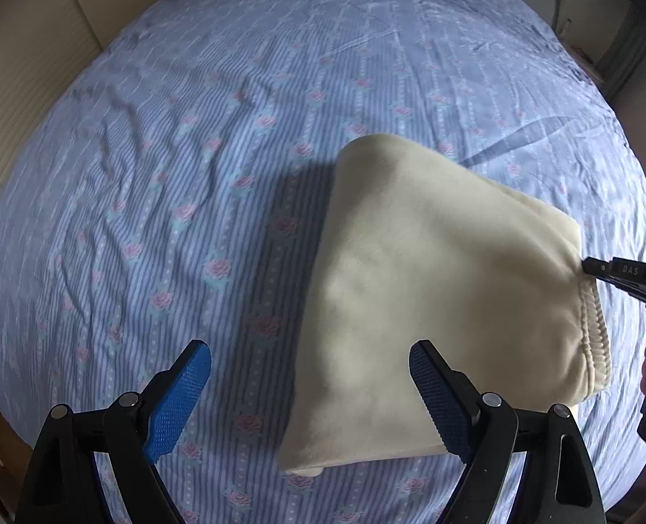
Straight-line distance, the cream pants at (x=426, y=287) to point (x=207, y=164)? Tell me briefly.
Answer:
The vector from the cream pants at (x=426, y=287) to point (x=207, y=164) has a length of 9.5 in.
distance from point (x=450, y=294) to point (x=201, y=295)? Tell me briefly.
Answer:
The estimated distance from point (x=201, y=295) to point (x=450, y=294) is 7.9 in.
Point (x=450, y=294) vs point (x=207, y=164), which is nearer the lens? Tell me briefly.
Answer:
In the depth comparison of point (x=450, y=294) and point (x=207, y=164), the closer one is point (x=450, y=294).
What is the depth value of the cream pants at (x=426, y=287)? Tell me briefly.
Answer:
The z-distance from the camera to the cream pants at (x=426, y=287) is 7.4 in.
